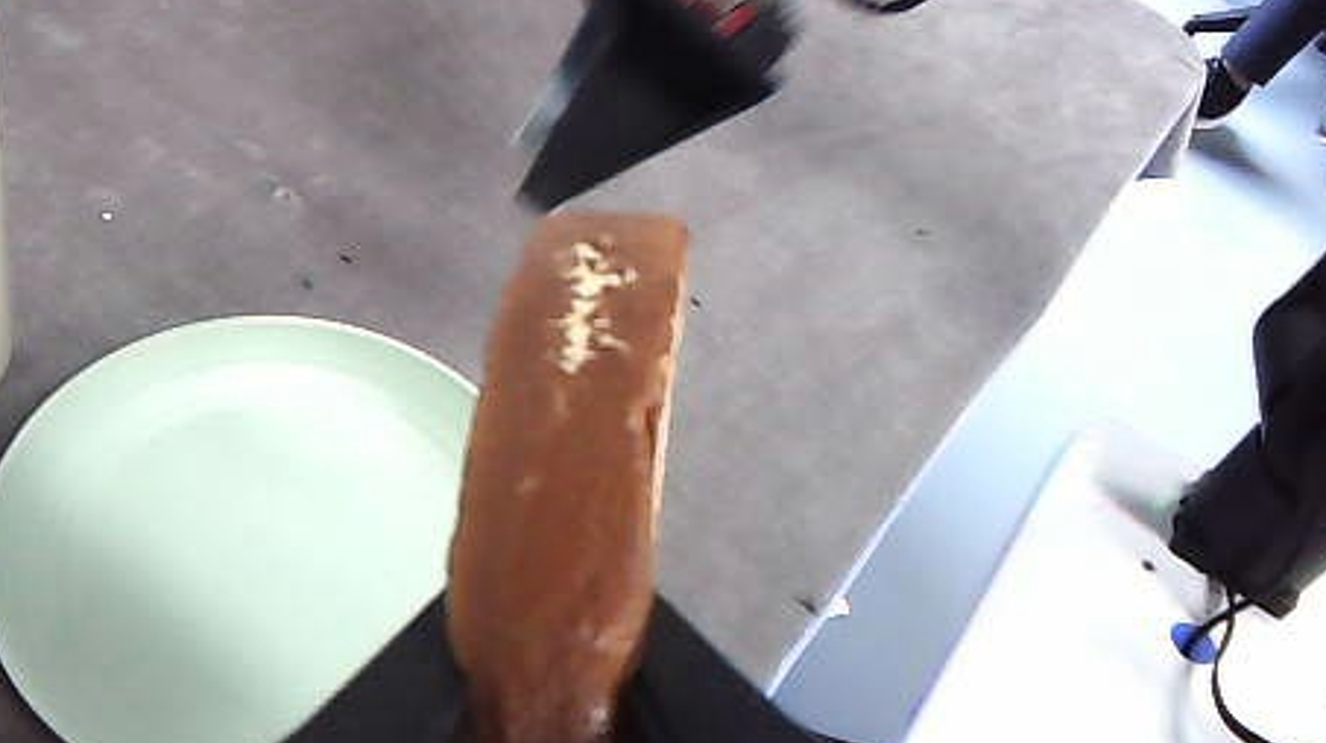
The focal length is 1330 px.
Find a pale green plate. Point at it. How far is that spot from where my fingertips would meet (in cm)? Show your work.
Where the fingertips would meet: pixel (544, 606), depth ~ 13.3 cm
Pale green plate: pixel (215, 525), depth ~ 48.1 cm
Forward = object depth - fingertip depth = 48.1 - 13.3 = 34.8 cm
Right of the fingertips ~ -11.9 cm
Down from the fingertips ~ 4.1 cm
Distance = sqrt(forward**2 + right**2 + down**2) = sqrt(34.8**2 + (-11.9)**2 + 4.1**2) = 37.0 cm
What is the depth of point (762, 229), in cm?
67.4
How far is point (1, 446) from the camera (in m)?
0.486
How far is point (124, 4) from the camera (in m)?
0.666
